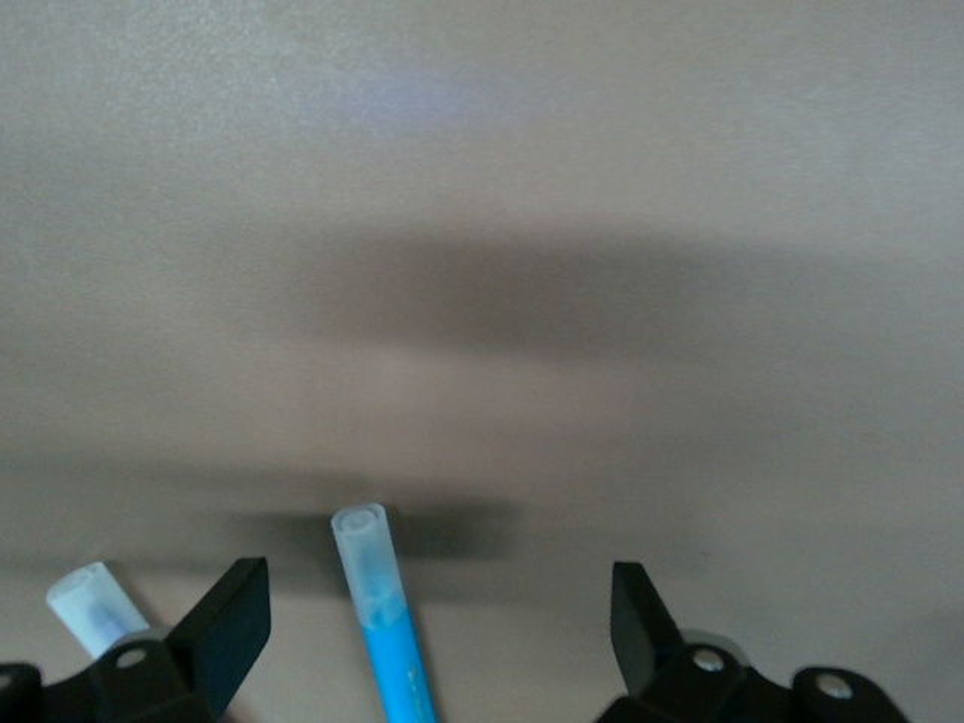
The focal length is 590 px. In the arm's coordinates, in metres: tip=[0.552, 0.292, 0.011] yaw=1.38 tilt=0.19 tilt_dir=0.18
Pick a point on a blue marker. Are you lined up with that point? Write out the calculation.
Blue marker: pixel (384, 625)
Where the gripper would land: (446, 541)
Error right in the picture ≈ -0.019 m
Error up in the picture ≈ -0.023 m
Picture right, in the arm's axes = (cos(yaw), sin(yaw)) = (cos(1.38), sin(1.38)) = (0.190, 0.982)
Picture up, in the arm's axes = (-sin(yaw), cos(yaw)) = (-0.982, 0.190)
Move = error right × picture right + error up × picture up = -0.019 × (0.190, 0.982) + (-0.023) × (-0.982, 0.190) = (0.019, -0.023) m
New position = tip + move = (0.552, 0.292) + (0.019, -0.023) = (0.571, 0.269) m
Distance to move = √(0.019² + (-0.023)²) = 0.030 m
Lined up (within 0.02 m)? 0.030 ≥ 0.02, so no
